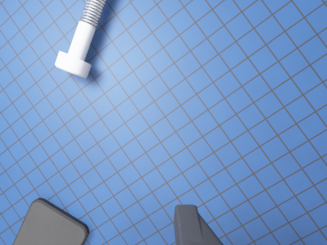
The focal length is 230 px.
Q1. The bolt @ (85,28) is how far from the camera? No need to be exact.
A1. 20 centimeters.

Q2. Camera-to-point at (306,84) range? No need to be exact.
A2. 21 centimeters.

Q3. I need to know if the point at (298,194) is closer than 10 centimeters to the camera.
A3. Nope.

